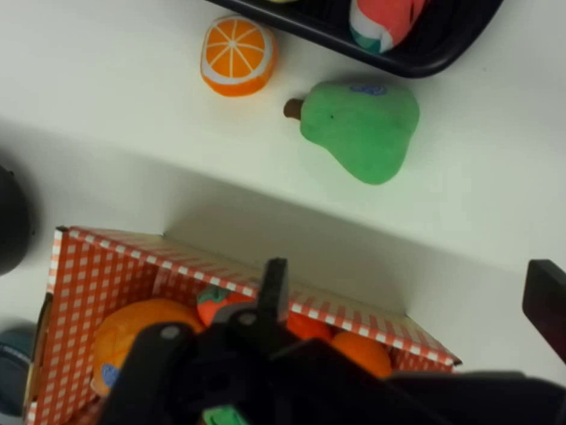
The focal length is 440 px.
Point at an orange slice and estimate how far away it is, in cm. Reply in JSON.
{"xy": [237, 53], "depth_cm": 30.1}
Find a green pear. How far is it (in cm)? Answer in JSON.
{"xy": [365, 126], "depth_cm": 27.9}
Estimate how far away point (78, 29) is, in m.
0.358
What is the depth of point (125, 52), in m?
0.355
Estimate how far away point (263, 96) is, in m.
0.343
